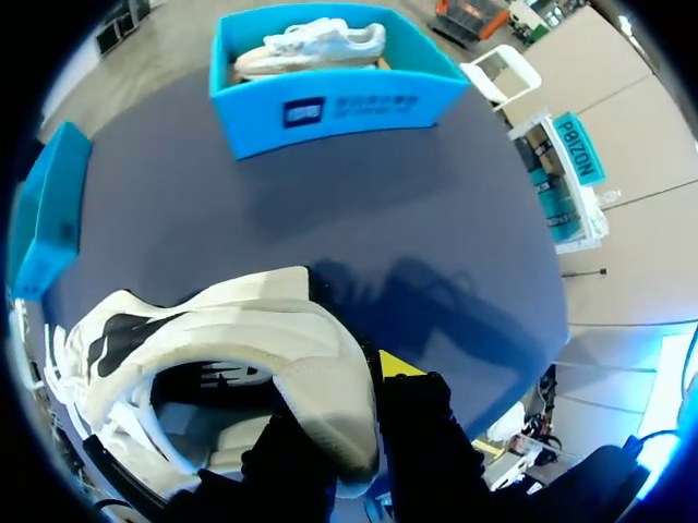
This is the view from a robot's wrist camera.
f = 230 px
Is the point at 508,97 more in the foreground than the point at 336,270?
No.
How far into the scene is the point at 512,173, counting from the camera (cm)? Round it. Digits only.
45
Does the camera see the point at 553,235 from a shorter distance than the point at 539,330?
No.
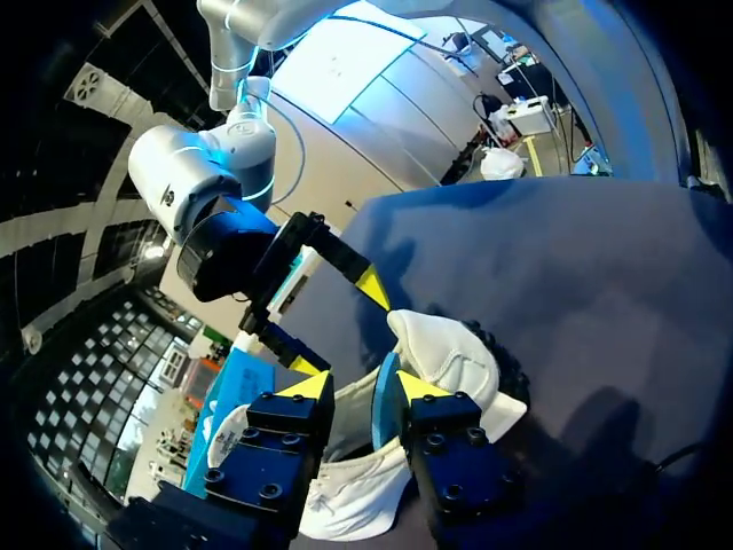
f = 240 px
Is the point at 412,253 more in the foreground than the point at 180,377?
Yes.
How far into the scene is the point at 549,141, counting from the camera (cm)? Round it. Digits only.
125
Does the camera see the point at 399,159 from a shorter distance than the point at 205,226?
No.
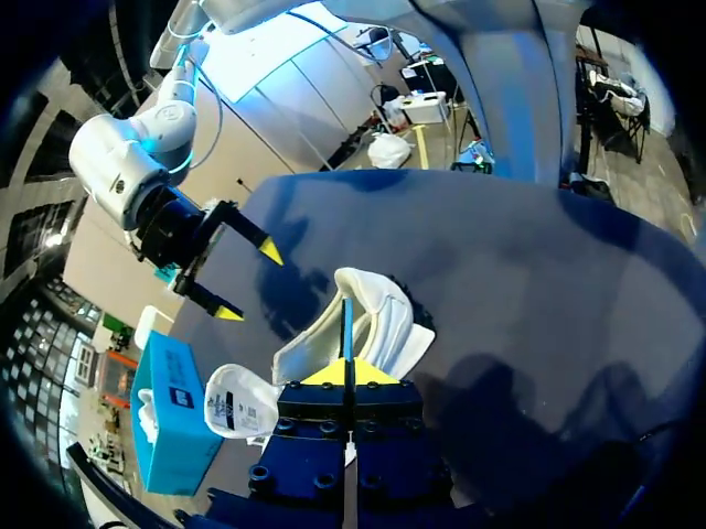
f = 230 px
Is the point at 232,151 more in the foreground than the point at 458,194?
No.
How far into the scene is the point at 280,315, counting from the camera (cm)? Round it. Digits only.
40
Does the camera see the point at 343,74 from a shorter distance than the point at 448,245?
No.
